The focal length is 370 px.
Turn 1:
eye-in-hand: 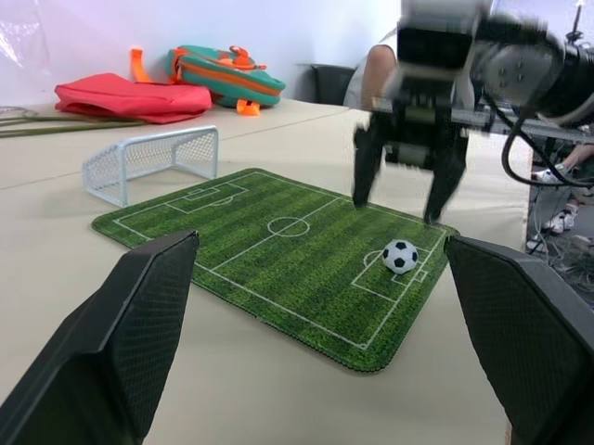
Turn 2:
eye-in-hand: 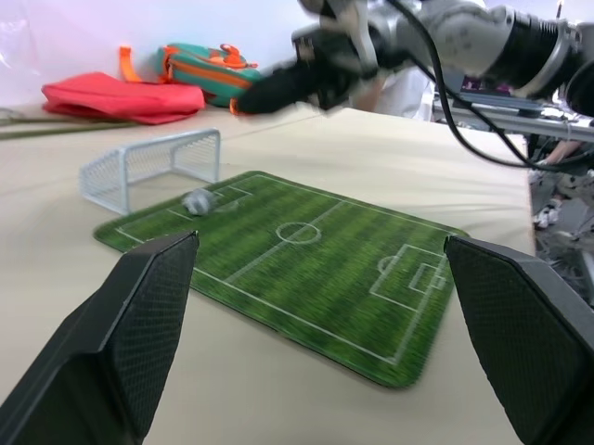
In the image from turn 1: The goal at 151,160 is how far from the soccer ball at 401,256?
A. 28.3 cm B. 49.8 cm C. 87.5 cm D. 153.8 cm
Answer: A
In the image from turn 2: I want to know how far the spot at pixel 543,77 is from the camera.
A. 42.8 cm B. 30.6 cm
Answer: B
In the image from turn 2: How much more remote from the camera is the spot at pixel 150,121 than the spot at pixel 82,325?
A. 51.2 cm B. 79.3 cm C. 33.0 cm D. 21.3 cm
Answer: A
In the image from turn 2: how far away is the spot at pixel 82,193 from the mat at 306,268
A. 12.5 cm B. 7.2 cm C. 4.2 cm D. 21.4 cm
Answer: D
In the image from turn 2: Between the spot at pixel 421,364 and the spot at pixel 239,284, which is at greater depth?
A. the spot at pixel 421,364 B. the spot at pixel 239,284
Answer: B
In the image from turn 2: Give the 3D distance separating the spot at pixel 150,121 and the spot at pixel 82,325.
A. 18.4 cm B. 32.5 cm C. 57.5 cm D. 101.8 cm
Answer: C
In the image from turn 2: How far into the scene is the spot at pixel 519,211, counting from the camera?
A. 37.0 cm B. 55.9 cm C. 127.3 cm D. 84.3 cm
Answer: A
